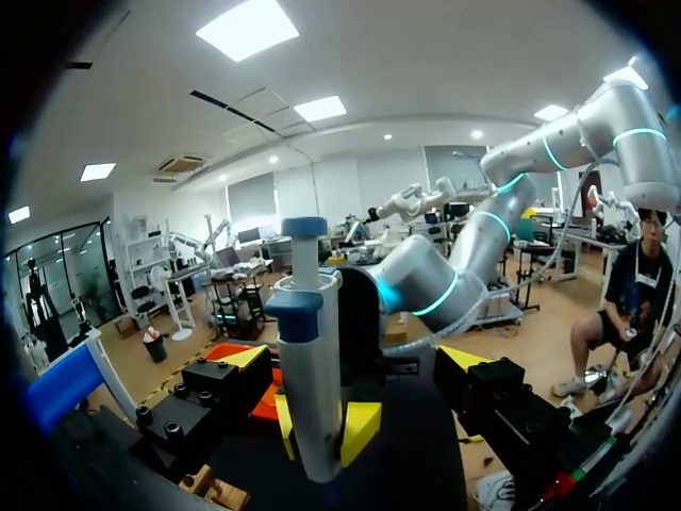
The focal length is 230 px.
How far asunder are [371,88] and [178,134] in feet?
8.350

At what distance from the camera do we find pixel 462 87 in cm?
189.7

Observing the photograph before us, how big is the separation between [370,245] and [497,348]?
138.9cm

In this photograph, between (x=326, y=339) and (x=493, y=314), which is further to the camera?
(x=493, y=314)

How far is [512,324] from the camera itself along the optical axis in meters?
1.704

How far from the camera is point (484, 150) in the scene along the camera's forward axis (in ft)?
13.850

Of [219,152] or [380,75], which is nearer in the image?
[380,75]

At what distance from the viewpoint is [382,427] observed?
0.332 metres

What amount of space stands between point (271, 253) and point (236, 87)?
423.2 centimetres

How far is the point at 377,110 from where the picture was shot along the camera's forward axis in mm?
2733

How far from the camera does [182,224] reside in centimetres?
423.7

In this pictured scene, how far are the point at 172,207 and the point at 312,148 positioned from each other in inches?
138.73

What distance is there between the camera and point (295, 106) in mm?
2247

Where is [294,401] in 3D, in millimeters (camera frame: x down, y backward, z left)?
(59, -83, 25)

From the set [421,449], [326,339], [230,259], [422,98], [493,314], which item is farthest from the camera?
[422,98]

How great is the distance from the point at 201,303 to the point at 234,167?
112.41 inches

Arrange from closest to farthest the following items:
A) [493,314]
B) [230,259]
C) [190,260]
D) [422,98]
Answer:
[493,314] → [230,259] → [422,98] → [190,260]

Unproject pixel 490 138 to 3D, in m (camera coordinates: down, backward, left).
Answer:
(-2.713, -3.577, -2.952)

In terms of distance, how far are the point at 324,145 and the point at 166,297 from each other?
3.858 m

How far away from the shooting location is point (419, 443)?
28.0 centimetres

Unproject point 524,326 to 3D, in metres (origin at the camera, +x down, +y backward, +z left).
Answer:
(0.566, -1.615, -1.625)

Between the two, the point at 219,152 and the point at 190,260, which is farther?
the point at 219,152

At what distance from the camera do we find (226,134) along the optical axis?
8.304 ft
